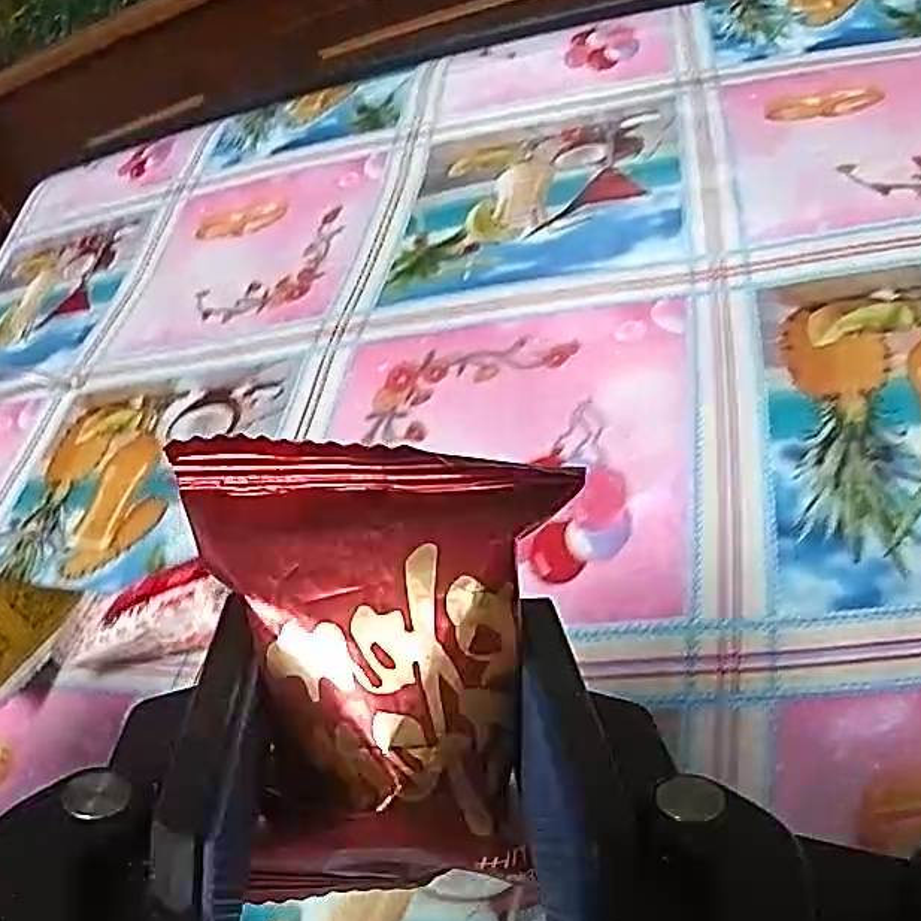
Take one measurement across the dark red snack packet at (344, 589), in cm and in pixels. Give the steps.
Real span: about 3.9 cm
Endpoints: (305, 756), (378, 448)
Apparent span = sqrt((378 - 305)^2 + (756 - 448)^2) = 317 px
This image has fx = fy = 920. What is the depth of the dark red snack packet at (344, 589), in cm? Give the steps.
Distance = focal length * real span / apparent span = 920 * 3.9 / 317 = 11.3 cm
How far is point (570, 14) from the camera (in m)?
0.49
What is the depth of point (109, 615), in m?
0.27
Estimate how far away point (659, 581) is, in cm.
22.0
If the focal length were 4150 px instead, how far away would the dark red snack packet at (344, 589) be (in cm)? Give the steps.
Distance = focal length * real span / apparent span = 4150 * 3.9 / 317 = 51.1 cm
